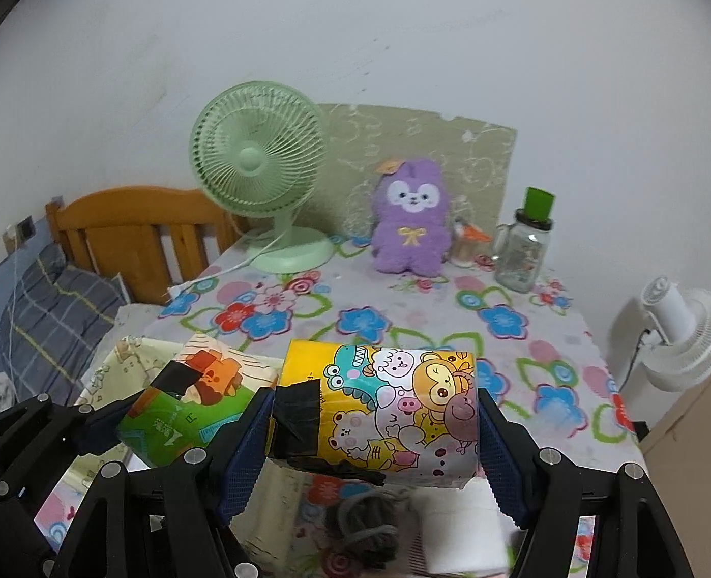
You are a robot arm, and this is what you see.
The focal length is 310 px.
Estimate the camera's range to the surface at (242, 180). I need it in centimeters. 41.3 cm
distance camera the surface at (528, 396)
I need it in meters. 0.322 m
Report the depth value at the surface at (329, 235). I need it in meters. 0.684 m
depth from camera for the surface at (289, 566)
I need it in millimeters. 172 mm
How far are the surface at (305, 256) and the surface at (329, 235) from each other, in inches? 5.8 in
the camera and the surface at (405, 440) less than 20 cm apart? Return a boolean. True
